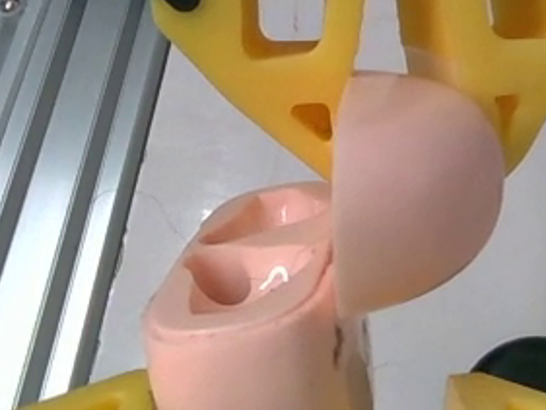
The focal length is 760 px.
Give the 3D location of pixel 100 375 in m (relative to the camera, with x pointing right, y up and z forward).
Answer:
(-0.058, -0.057, 0.265)

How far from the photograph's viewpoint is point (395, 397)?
0.24 m

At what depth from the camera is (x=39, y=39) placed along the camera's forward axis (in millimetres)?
342

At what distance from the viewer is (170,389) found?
0.254 ft

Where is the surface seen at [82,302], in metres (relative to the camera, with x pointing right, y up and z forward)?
(-0.068, -0.034, 0.280)

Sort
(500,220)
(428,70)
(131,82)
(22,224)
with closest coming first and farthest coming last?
(428,70) < (500,220) < (22,224) < (131,82)

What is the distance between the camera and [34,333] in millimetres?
278

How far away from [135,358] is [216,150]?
82 millimetres

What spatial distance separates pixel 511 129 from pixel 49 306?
0.22 metres

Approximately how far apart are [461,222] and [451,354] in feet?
0.58

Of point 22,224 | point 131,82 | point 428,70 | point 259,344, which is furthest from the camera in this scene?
point 131,82

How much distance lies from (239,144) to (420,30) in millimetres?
200

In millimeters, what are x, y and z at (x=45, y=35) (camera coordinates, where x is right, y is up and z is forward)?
(-103, 77, 343)

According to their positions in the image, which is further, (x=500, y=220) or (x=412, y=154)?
(x=500, y=220)

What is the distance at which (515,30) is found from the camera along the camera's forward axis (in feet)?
0.31

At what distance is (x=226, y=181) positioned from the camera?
287 mm

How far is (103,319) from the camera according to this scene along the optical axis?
10.83 inches

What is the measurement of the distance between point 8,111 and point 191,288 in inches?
10.60

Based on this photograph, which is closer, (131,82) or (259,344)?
(259,344)

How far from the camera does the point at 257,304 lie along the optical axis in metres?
0.08

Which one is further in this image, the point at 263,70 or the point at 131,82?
the point at 131,82

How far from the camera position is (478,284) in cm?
25.1

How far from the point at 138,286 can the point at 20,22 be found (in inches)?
5.96
